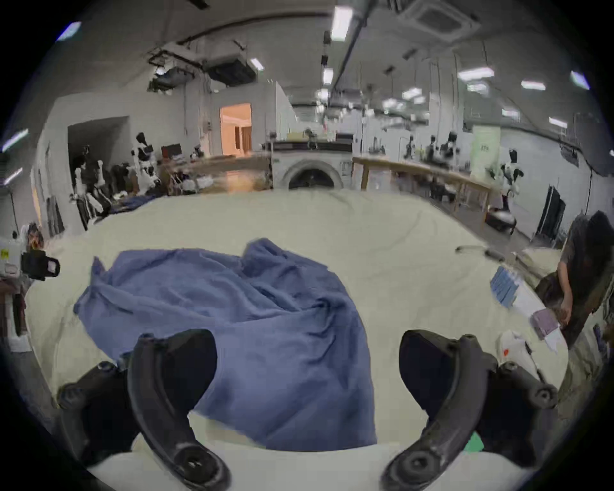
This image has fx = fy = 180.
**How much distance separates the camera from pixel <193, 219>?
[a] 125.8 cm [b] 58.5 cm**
b

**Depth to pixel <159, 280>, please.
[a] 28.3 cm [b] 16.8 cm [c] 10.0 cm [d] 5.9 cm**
a

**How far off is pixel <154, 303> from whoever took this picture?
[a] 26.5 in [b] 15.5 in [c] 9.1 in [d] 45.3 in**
c

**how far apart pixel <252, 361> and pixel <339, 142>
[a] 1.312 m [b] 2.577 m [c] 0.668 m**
a

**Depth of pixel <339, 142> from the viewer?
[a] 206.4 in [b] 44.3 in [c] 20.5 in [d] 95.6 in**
b

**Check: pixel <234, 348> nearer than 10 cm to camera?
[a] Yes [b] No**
b

